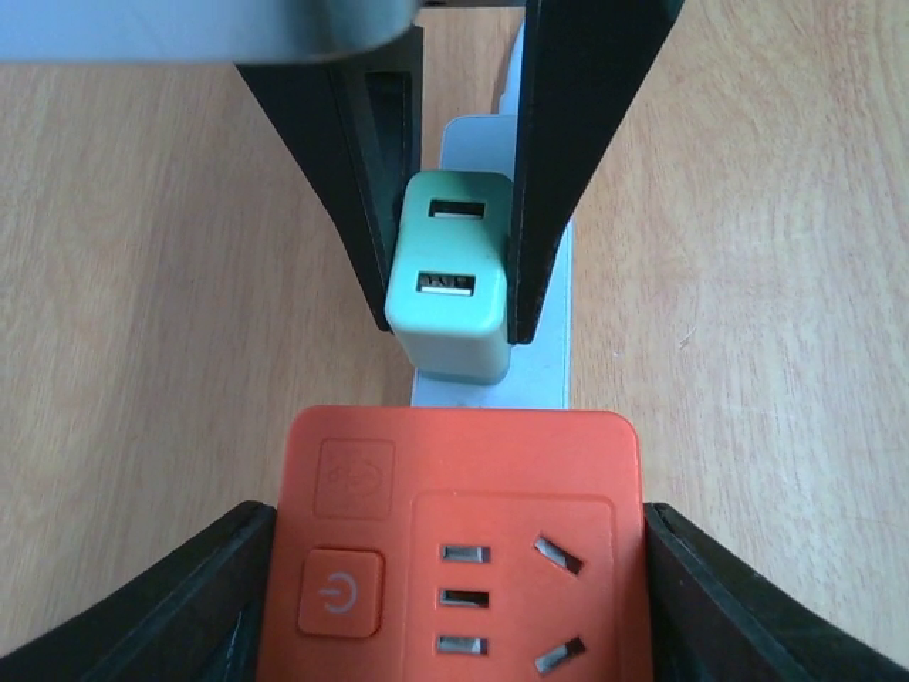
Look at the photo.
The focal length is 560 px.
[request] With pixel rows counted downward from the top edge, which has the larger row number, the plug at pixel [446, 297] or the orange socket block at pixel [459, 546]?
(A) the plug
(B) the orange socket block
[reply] B
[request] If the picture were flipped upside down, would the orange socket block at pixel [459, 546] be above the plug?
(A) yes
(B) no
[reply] A
